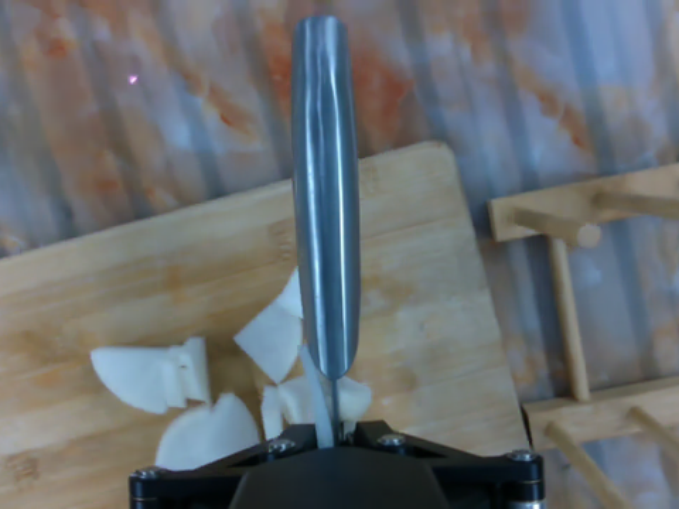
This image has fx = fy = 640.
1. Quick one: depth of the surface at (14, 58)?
32.5cm
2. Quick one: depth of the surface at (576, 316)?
33.2cm
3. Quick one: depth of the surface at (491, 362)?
32.6cm
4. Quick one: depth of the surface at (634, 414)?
32.7cm
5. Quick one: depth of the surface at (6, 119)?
32.8cm
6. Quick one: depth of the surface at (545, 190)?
32.2cm
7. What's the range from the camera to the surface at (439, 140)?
33.0cm
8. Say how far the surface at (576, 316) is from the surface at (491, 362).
5.2cm
